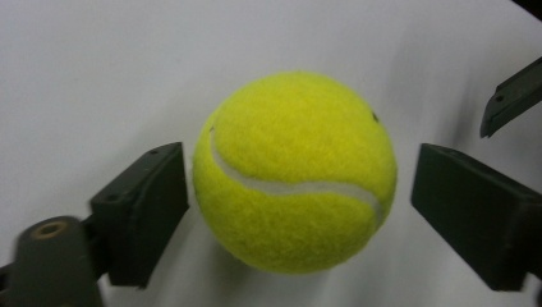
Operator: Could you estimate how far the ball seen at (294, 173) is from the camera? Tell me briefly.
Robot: Looks like 2.6 inches.
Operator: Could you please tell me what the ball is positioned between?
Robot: two black gripper fingers
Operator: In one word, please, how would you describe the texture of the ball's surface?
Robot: fuzzy
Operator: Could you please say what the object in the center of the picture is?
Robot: a tennis ball
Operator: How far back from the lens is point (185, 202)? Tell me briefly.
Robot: It's 3.8 inches away.
